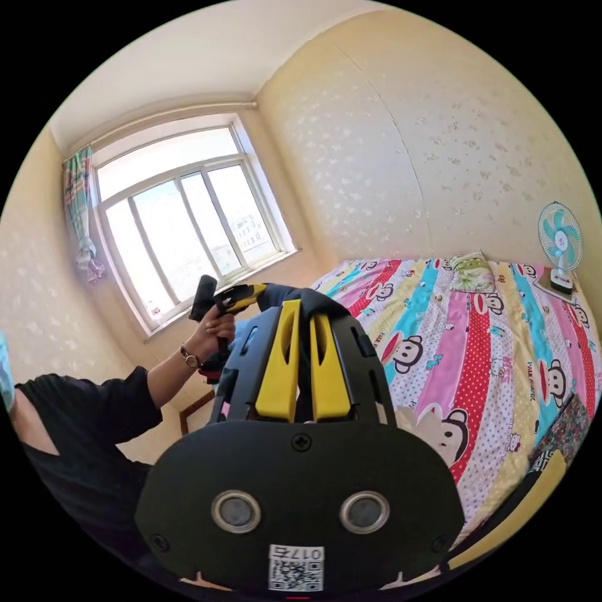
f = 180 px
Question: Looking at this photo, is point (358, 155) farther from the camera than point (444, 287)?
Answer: yes

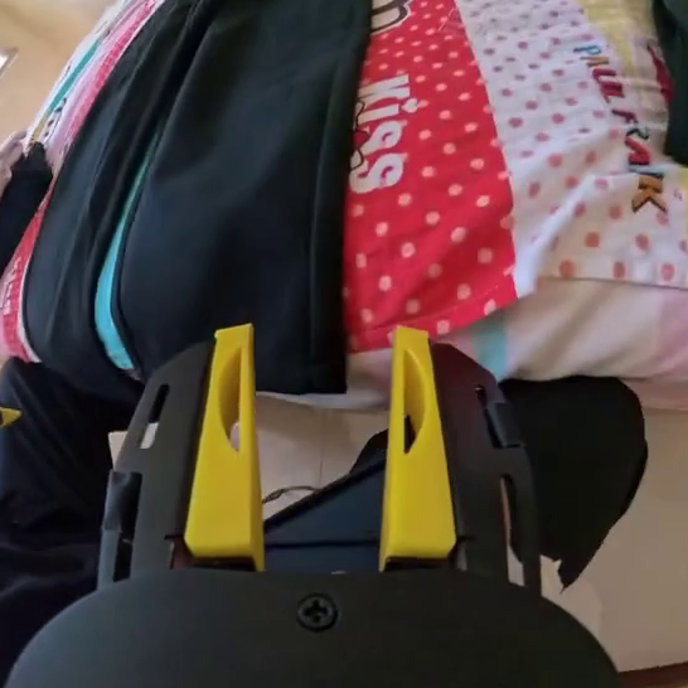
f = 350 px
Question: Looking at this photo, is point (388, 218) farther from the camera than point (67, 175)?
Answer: no

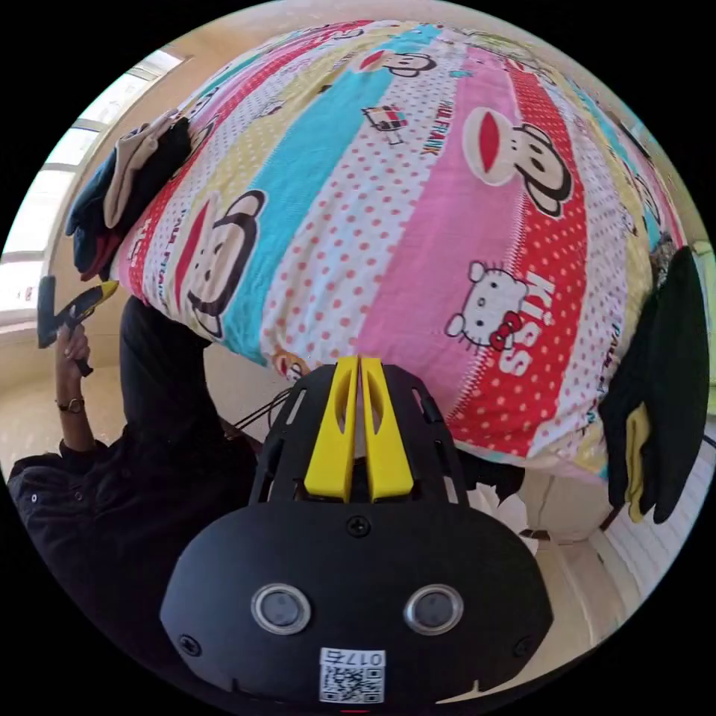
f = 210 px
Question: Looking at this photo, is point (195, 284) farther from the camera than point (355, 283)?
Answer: yes

